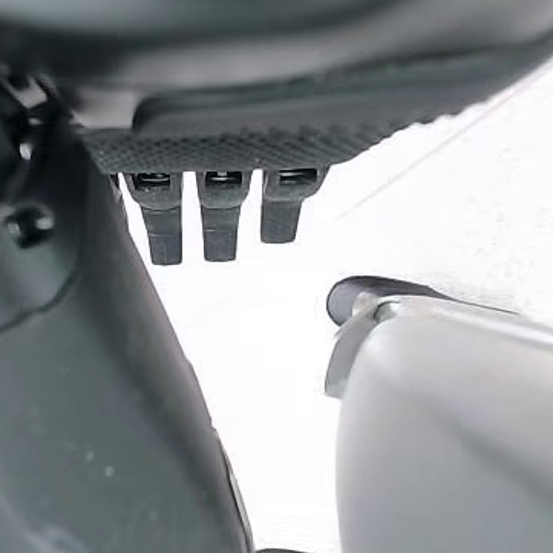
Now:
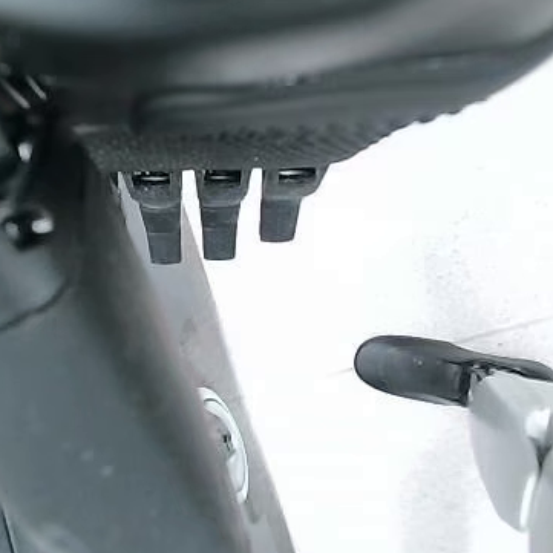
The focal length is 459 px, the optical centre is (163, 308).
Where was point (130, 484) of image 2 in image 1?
on the gripper
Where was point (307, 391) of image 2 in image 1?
hidden
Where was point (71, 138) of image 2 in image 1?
on the gripper
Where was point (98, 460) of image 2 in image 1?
on the gripper
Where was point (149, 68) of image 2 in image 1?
on the gripper
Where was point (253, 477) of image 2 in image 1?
hidden
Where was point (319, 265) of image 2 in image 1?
hidden
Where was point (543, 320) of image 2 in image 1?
[260, 282]
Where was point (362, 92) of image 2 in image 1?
on the gripper
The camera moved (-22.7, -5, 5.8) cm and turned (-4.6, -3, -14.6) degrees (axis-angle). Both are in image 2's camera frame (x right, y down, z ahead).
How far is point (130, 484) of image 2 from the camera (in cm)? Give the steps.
In image 1: it moves with the camera, so can't triangulate
Estimated depth ≈ 7.8 cm
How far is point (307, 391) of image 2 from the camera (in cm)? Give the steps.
In image 1: hidden, so can't triangulate
Estimated depth ≈ 53.8 cm
